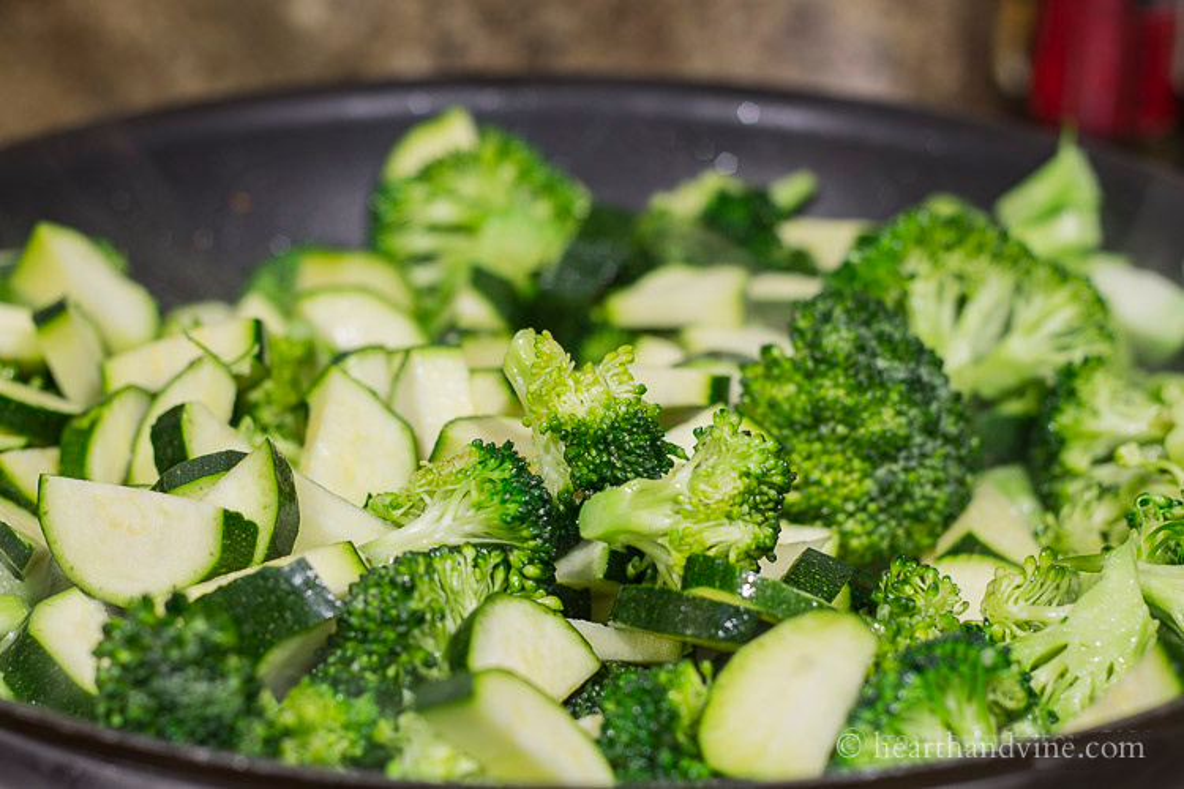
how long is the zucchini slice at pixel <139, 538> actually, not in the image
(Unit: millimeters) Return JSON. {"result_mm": 38}
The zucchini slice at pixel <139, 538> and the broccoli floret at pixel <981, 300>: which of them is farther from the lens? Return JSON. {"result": "broccoli floret"}
